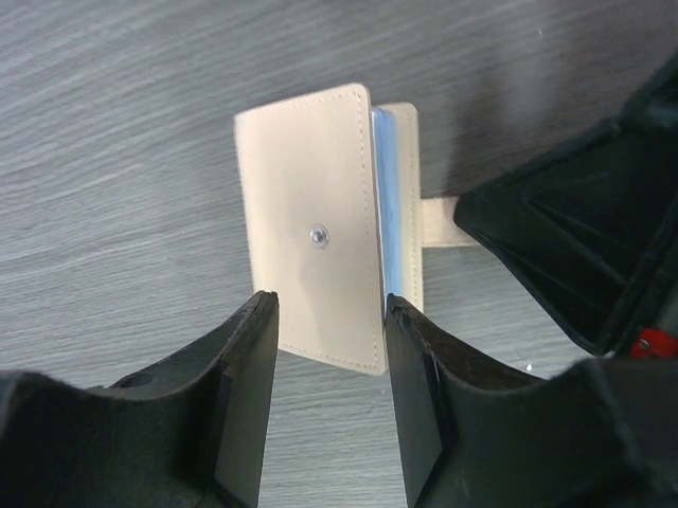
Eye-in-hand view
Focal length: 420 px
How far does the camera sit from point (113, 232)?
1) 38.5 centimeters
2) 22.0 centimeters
2) 22.0 centimeters
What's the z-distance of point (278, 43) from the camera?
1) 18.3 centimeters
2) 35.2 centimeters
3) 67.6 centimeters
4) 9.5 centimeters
1) 18.3 centimeters
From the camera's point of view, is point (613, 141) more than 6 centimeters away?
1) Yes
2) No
1) Yes
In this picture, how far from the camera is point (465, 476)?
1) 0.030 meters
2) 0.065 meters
2) 0.065 meters
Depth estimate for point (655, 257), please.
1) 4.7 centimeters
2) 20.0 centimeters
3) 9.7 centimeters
3) 9.7 centimeters
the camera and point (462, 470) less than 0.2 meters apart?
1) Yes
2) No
1) Yes
